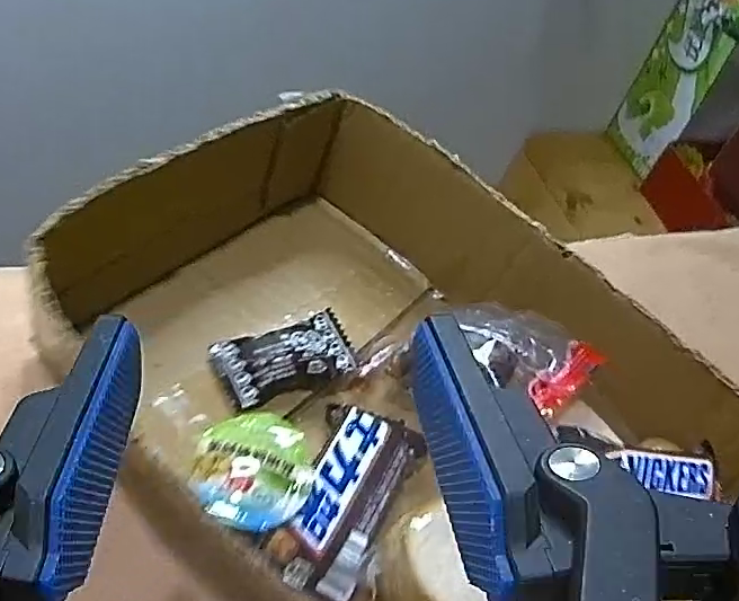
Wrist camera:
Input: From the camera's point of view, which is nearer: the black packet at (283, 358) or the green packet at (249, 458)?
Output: The green packet.
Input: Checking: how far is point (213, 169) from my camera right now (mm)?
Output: 261 mm.
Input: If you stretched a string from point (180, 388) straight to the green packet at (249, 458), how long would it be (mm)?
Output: 44 mm.
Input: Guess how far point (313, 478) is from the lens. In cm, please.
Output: 22.7 cm.
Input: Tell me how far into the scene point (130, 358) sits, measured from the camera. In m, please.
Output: 0.112 m.
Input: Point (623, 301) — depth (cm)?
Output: 26.9 cm.
